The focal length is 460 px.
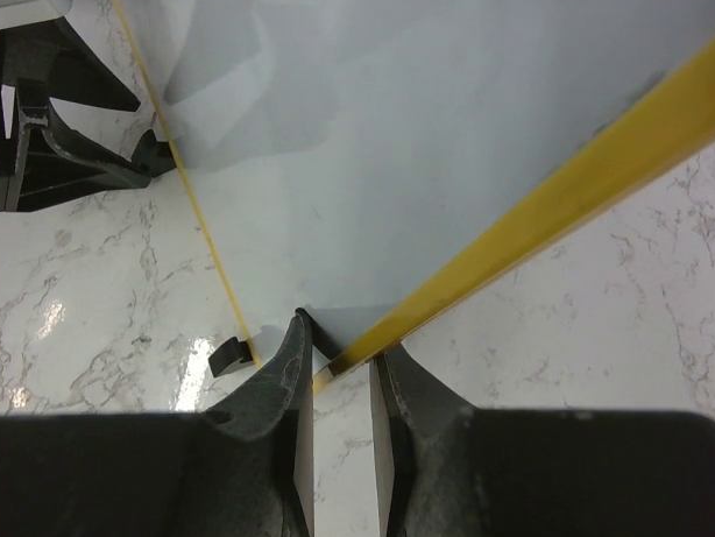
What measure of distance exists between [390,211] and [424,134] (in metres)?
0.02

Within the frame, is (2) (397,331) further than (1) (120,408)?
No

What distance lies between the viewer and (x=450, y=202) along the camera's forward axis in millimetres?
105

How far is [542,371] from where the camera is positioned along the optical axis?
0.27m

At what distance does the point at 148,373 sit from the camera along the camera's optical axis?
28.4cm

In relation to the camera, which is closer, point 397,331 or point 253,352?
point 397,331

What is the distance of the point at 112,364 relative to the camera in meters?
0.29

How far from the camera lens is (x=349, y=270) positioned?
0.14m

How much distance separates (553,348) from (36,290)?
33.7 cm

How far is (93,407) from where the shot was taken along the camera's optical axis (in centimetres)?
28.1

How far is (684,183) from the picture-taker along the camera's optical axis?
0.29 meters

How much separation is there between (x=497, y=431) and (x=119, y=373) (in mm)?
300

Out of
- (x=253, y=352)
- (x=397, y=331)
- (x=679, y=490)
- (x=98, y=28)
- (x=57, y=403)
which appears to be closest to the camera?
(x=679, y=490)

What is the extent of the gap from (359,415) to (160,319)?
141 mm

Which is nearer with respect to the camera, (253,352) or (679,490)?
(679,490)

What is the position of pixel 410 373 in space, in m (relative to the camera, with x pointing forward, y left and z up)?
(0.100, -0.012, -0.023)

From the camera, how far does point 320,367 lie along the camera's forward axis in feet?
0.52

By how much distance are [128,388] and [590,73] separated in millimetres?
296

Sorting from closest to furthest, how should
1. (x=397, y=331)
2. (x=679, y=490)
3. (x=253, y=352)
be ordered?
(x=679, y=490) < (x=397, y=331) < (x=253, y=352)

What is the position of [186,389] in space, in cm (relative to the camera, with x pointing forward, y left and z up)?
(28.0, 10.6, -7.5)

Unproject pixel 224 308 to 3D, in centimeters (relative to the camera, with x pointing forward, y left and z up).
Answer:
(29.1, 8.6, -2.5)

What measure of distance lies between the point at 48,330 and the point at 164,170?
131mm

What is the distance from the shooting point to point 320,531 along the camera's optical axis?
10.08 inches
